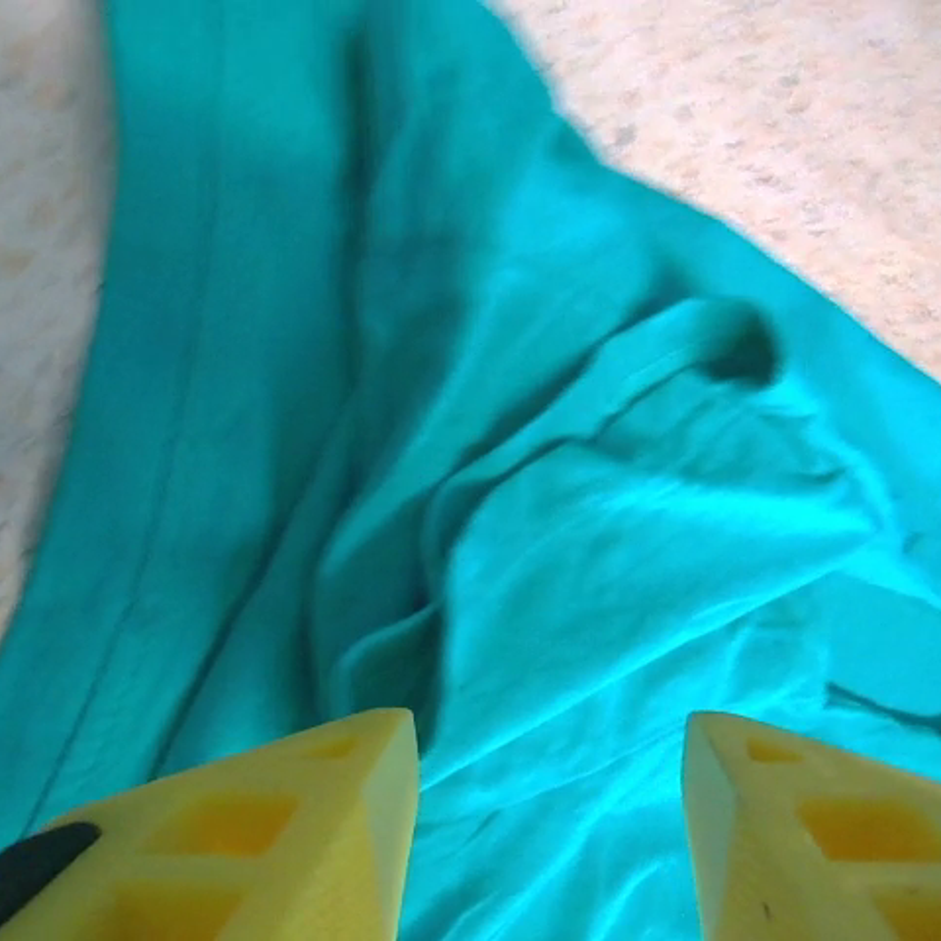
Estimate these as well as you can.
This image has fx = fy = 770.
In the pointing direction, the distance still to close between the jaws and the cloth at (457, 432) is 0.077 m.
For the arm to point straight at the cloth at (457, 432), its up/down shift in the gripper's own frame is 0.008 m up.
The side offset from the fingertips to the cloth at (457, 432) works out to 0.020 m left.
